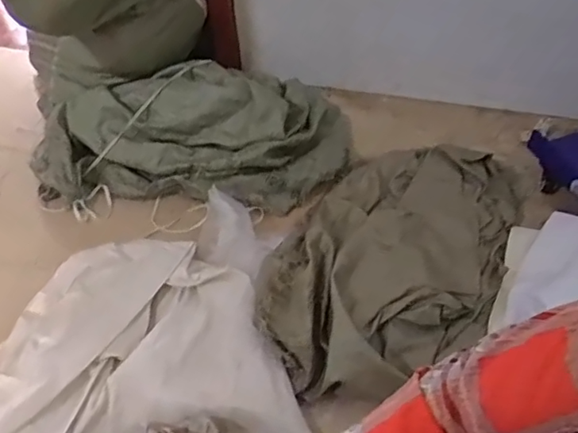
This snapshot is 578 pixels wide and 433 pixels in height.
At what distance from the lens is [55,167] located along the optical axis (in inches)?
50.34

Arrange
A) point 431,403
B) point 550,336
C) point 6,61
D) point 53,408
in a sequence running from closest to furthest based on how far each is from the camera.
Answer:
point 550,336
point 431,403
point 53,408
point 6,61

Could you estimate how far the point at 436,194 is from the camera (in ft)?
3.95

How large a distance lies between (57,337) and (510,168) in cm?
106.6

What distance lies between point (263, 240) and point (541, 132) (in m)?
0.79

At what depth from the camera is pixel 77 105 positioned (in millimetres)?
1320

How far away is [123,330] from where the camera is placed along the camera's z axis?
3.351ft

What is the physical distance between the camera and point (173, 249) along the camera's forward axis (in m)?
1.16

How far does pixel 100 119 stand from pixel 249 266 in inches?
20.63

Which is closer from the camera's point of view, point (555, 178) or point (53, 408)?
point (53, 408)

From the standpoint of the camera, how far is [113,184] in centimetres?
133.6

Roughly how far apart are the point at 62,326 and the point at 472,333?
0.75 m

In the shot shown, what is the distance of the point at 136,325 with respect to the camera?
3.358ft

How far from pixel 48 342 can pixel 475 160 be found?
1028 mm

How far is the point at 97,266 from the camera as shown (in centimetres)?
108.0

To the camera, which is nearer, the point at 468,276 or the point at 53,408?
the point at 53,408

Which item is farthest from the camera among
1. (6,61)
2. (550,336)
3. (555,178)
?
(6,61)

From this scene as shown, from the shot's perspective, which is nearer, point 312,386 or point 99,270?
point 312,386

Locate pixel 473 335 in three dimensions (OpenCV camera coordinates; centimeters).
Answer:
(34.5, 22.3, 103.4)

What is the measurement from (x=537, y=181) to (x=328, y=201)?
53.2cm

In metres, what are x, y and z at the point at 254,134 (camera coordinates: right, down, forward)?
(-0.081, -0.193, 1.303)

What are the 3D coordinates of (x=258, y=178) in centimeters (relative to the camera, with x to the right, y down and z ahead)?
(-7.2, -8.8, 129.7)

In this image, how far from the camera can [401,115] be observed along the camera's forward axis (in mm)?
1585
